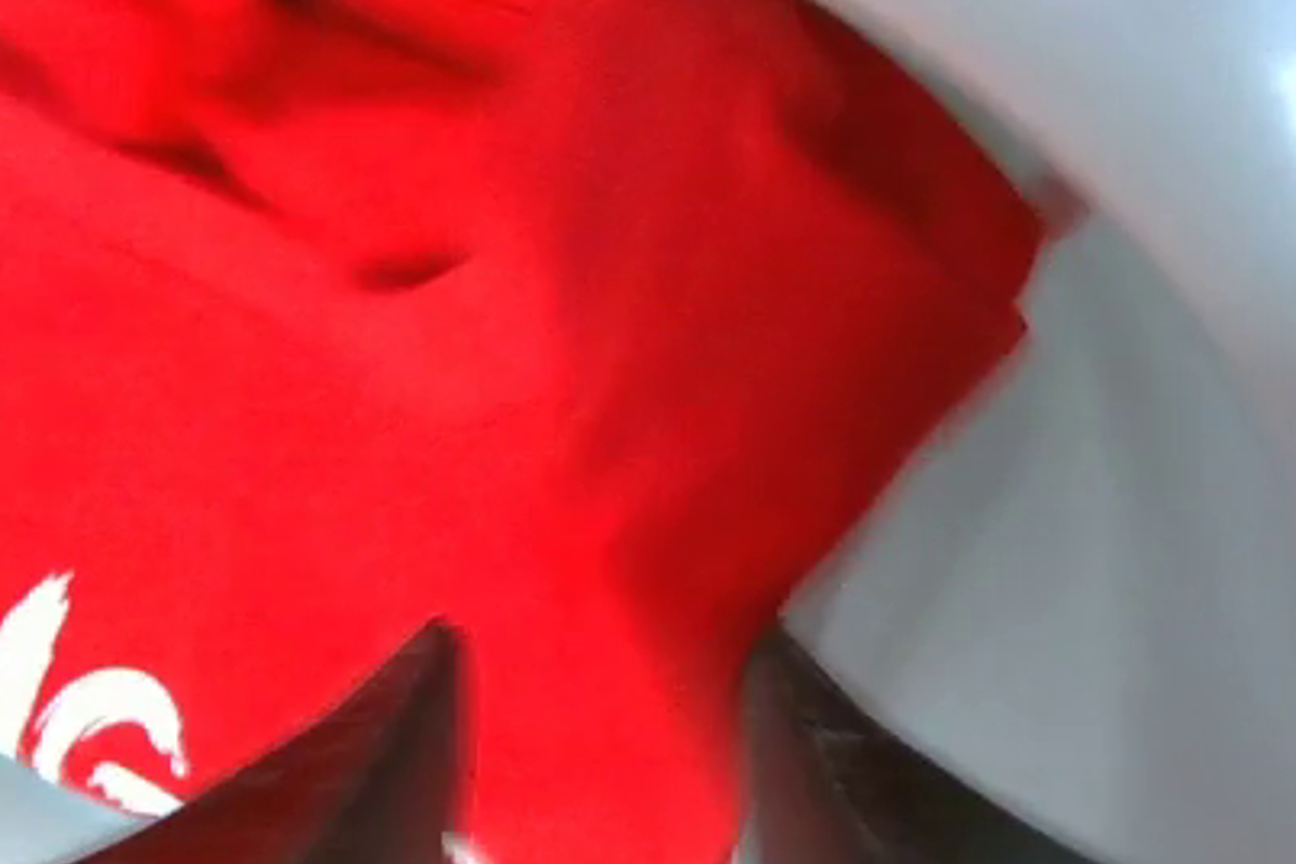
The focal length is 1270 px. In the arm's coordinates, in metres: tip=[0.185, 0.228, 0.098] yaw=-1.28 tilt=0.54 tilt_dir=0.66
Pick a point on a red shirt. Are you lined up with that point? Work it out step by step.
Red shirt: at (124, 330)
Where the gripper would land: (710, 409)
Error right in the image ≈ -0.109 m
Error up in the image ≈ 0.011 m
Image right, in the arm's axes = (cos(yaw), sin(yaw)) = (cos(-1.28), sin(-1.28)) = (0.287, -0.958)
Image up, in the arm's axes = (-sin(yaw), cos(yaw)) = (0.958, 0.287)
Move = error right × image right + error up × image up = -0.109 × (0.287, -0.958) + 0.011 × (0.958, 0.287) = (-0.021, 0.108) m
Goal = tip + move = (0.185, 0.228) + (-0.021, 0.108) = (0.164, 0.336) m
Length of the move = √((-0.021)² + 0.108²) = 0.110 m
Lined up (within 0.02 m)? 0.110 ≥ 0.02, so no
